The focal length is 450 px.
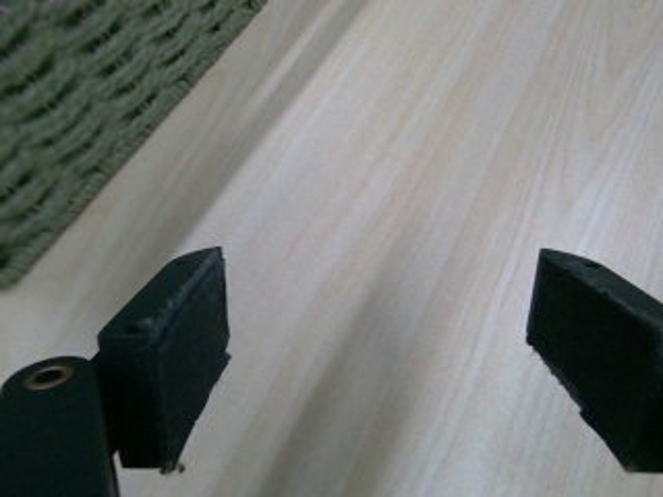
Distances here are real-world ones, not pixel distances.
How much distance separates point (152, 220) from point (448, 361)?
0.421ft

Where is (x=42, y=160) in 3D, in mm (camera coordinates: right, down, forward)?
(-98, -30, 152)

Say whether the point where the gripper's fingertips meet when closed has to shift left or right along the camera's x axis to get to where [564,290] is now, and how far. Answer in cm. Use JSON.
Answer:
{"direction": "right", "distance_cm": 3.4}

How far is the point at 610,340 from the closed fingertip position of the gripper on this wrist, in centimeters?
5.2

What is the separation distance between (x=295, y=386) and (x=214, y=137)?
0.364 ft

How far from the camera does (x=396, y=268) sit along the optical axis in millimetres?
178

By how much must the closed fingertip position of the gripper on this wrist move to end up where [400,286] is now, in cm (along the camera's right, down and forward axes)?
(1.5, 0.9, 6.3)

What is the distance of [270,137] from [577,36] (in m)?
0.166

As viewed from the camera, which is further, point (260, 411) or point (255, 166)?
point (255, 166)

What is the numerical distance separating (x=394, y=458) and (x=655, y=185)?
0.538 ft

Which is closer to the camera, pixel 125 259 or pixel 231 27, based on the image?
pixel 125 259

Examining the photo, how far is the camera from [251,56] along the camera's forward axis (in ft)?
0.701

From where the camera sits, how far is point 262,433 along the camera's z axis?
15.5 cm

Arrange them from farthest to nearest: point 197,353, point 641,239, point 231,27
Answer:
point 231,27 > point 641,239 > point 197,353

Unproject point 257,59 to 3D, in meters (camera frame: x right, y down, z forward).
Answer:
(-0.035, -0.090, 0.213)

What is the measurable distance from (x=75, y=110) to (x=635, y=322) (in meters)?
0.169

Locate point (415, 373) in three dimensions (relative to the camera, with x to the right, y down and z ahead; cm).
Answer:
(3.1, 4.6, 16.4)

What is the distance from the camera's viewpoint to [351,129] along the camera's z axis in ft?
0.658

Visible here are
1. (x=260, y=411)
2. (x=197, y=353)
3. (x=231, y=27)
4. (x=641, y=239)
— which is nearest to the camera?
(x=197, y=353)

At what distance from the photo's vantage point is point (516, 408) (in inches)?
6.32

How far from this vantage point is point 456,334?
0.169 m

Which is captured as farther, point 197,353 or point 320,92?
point 320,92

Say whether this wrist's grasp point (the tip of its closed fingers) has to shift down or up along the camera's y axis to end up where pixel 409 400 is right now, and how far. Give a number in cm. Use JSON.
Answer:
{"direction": "down", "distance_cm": 4.8}

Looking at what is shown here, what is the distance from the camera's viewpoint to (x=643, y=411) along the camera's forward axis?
0.069 m

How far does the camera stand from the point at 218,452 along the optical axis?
0.153 meters

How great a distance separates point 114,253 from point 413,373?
12.3 cm

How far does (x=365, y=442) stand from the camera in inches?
6.11
